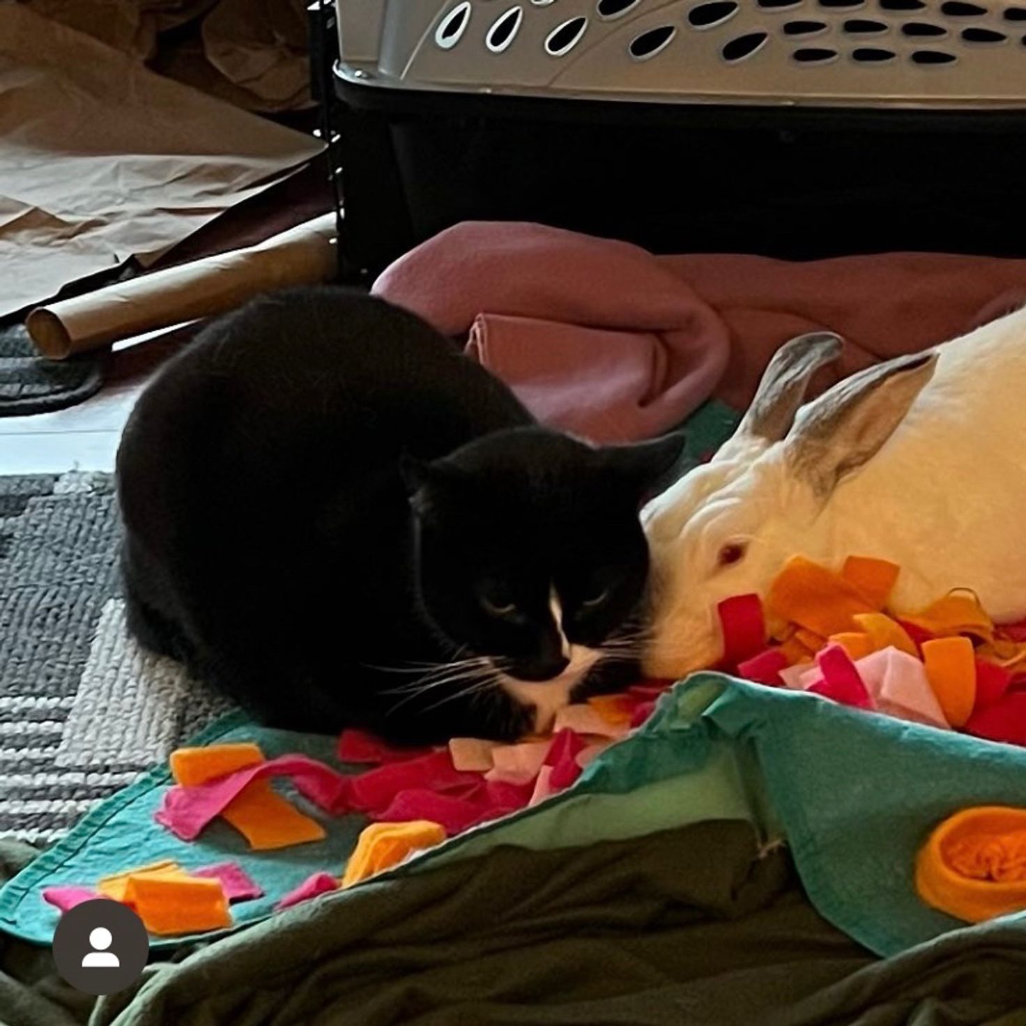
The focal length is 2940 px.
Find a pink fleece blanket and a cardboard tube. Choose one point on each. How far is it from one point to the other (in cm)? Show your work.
Pink fleece blanket: pixel (675, 316), depth ≈ 187.6 cm
Cardboard tube: pixel (185, 291), depth ≈ 201.5 cm
Difference across the image ≈ 33.8 cm
Depth difference = 201.5 - 187.6 = 13.9 cm
Distance = sqrt(difference across the image^2 + depth difference^2) = sqrt(33.8^2 + 13.9^2) = 36.5 cm
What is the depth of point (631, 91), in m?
1.880
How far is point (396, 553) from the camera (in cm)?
154.0
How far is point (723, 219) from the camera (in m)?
1.981
